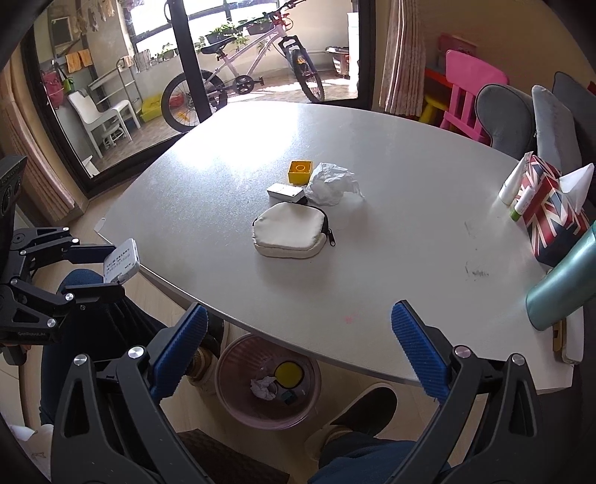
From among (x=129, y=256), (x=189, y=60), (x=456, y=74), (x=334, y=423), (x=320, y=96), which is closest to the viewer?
(x=129, y=256)

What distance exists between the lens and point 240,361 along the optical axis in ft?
1.52

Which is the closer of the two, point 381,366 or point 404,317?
point 404,317

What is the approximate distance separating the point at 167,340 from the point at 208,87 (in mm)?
1704

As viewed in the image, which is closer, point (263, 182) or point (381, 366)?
point (381, 366)

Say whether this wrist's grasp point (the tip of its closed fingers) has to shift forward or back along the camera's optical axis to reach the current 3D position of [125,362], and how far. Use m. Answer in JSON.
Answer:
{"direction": "back", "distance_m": 0.073}

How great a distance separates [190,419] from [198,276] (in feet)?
1.89

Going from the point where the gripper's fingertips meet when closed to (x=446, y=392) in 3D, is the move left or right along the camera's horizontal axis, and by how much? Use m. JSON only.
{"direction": "right", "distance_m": 0.050}

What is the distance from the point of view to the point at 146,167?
4.106ft

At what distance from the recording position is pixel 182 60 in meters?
0.85

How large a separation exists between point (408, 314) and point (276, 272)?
16.9cm

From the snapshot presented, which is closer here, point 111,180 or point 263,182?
point 263,182

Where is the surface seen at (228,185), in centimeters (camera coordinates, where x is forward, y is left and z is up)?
(34.4, 11.1, 8.9)

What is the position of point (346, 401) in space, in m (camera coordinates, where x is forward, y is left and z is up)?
(0.497, -0.128, -0.432)

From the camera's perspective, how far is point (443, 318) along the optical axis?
0.632 feet

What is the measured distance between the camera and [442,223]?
264mm

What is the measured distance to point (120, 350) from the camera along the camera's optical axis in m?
0.22

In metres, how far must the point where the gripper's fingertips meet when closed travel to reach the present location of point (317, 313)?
0.09

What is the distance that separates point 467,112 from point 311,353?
3.972 ft

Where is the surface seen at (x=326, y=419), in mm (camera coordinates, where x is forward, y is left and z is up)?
(472, -74, -476)

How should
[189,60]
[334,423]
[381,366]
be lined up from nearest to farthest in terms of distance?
1. [381,366]
2. [334,423]
3. [189,60]

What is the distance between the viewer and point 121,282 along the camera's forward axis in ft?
0.45

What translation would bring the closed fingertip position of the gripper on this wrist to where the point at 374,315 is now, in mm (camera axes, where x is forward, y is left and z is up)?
(77, -73, -36)

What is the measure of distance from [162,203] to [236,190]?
0.14 metres

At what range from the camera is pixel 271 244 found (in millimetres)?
248

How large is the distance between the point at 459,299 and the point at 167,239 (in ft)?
1.25

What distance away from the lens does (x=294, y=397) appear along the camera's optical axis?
49.5 centimetres
